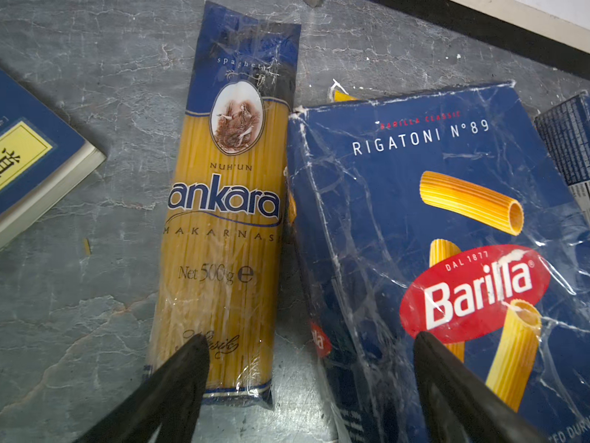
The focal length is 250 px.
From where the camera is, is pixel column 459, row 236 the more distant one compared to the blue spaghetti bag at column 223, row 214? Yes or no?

No

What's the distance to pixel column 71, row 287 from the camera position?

The distance from the camera to pixel column 71, row 287 is 17.2 centimetres.

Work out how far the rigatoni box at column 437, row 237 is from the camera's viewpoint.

The rigatoni box at column 437, row 237 has a depth from the camera of 11.8 centimetres.

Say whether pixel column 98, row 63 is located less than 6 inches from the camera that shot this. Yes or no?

No

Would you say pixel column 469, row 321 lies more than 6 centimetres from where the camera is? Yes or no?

Yes

